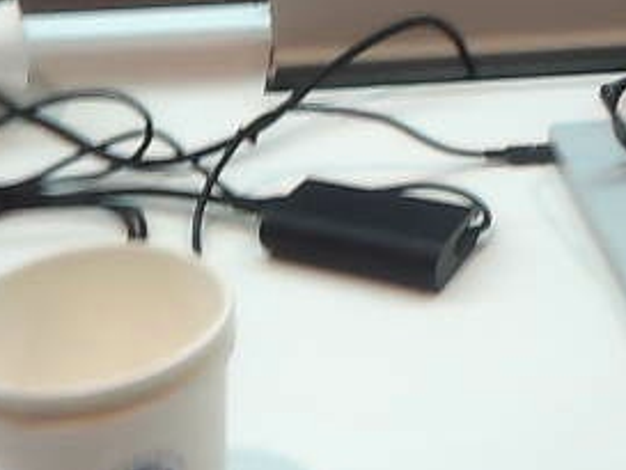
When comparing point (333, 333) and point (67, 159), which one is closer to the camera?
point (333, 333)

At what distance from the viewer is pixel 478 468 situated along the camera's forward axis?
355 mm

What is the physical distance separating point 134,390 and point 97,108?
1.440 ft

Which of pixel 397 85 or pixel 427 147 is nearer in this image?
pixel 427 147

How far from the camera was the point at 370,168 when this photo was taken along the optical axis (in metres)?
0.565

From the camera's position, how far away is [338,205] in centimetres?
48.7

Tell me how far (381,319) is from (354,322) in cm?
1.2

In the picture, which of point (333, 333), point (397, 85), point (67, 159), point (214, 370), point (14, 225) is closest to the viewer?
point (214, 370)

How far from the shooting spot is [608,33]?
0.738 meters

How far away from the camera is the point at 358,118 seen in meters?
0.627

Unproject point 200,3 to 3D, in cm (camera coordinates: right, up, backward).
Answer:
(-8.5, 17.4, -77.7)

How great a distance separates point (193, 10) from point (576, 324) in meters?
0.464

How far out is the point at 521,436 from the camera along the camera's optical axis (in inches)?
14.43

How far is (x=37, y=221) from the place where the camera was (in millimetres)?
539

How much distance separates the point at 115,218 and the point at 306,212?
0.360ft

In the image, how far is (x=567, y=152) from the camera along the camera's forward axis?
1.757 feet

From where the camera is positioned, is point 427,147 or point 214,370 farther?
point 427,147

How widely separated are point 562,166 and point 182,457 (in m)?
0.312

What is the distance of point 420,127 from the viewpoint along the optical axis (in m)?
0.608

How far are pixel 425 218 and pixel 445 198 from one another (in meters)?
0.058

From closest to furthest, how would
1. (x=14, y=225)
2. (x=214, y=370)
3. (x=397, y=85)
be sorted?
(x=214, y=370) < (x=14, y=225) < (x=397, y=85)

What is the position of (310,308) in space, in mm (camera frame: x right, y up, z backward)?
(-1, -31, -448)

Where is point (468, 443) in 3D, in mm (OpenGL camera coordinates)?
(55, -73, -367)
